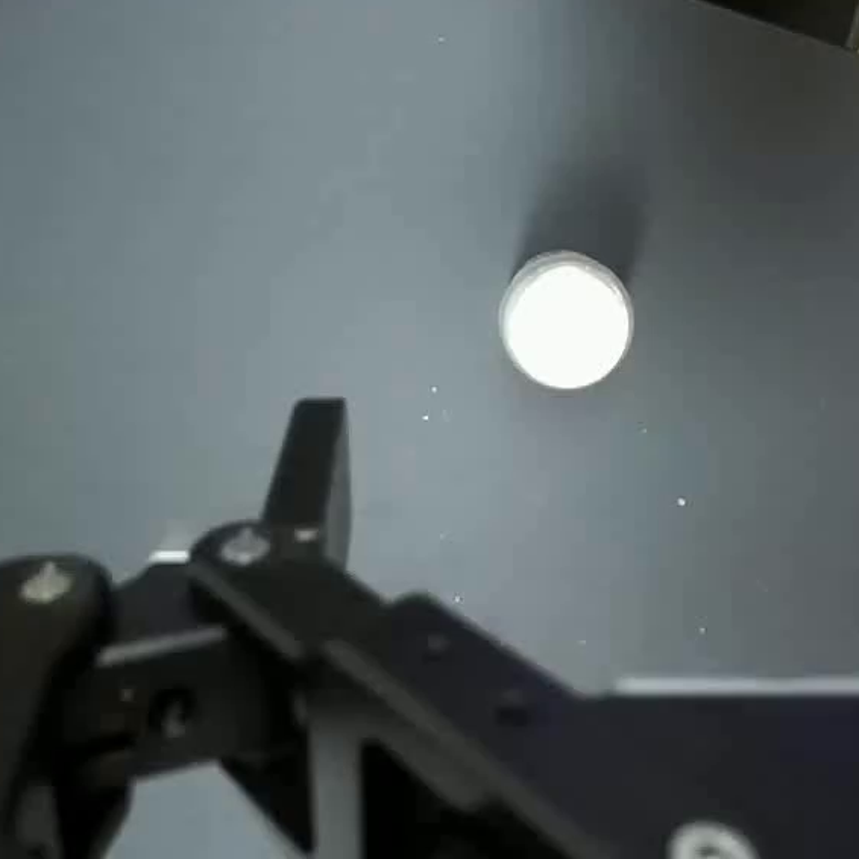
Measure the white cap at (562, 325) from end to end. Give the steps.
Actual size ≈ 4.7 cm
Edges: (536, 380), (595, 261)
Size in pixels = √((595 − 536)² + (380 − 261)²) = 133 px
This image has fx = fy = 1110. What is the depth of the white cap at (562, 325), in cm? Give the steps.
Distance = focal length × actual size / size in pixels = 1110 × 4.7 / 133 = 39.2 cm
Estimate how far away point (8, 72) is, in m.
0.506
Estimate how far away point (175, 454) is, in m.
0.519
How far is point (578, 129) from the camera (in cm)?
49.0
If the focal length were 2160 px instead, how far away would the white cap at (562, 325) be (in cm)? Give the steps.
Distance = focal length × actual size / size in pixels = 2160 × 4.7 / 133 = 76.3 cm
